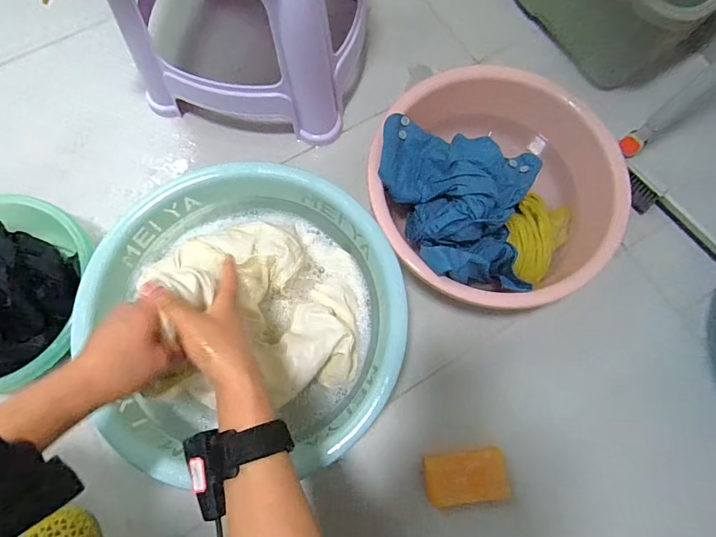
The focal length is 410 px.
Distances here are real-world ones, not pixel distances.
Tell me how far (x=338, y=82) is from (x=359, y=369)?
0.422m

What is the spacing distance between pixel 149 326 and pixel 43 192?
1.489ft

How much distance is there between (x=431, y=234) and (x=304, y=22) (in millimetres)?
305

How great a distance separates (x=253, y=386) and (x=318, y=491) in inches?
11.19

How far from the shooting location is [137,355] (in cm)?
33.1

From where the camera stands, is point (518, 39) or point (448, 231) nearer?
point (448, 231)

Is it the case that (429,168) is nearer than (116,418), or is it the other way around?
(116,418)

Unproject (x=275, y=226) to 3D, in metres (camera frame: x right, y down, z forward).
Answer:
(-0.115, -0.059, 0.570)

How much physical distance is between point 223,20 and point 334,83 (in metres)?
0.292

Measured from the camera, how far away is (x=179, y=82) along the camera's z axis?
0.601 meters

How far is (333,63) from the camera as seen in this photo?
58.4cm

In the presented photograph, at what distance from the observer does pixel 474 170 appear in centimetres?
52.4

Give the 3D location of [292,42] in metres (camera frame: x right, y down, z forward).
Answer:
(-0.083, -0.286, 0.521)

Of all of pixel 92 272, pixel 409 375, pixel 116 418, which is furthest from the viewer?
pixel 409 375

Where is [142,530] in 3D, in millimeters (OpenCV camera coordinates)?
(-279, 339, 524)

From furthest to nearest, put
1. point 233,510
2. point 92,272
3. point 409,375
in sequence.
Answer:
point 409,375 → point 92,272 → point 233,510

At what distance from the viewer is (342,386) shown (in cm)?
51.7

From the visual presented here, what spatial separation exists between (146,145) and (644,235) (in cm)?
80.6

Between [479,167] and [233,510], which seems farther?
[479,167]

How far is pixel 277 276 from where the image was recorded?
21.18 inches

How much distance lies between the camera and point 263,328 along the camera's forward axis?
1.752 feet

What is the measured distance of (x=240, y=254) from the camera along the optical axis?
553mm

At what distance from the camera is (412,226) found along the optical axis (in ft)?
1.879
